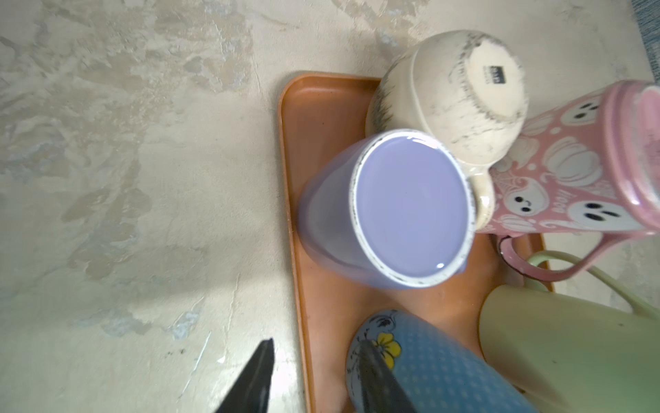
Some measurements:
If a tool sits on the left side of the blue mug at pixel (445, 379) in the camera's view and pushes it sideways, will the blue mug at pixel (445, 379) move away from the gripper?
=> yes
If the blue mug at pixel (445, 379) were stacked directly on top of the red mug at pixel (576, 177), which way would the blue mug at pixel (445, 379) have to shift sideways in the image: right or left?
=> right
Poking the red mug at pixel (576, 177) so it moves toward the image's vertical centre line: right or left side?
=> right
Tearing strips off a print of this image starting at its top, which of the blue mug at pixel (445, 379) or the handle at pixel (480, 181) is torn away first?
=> the handle
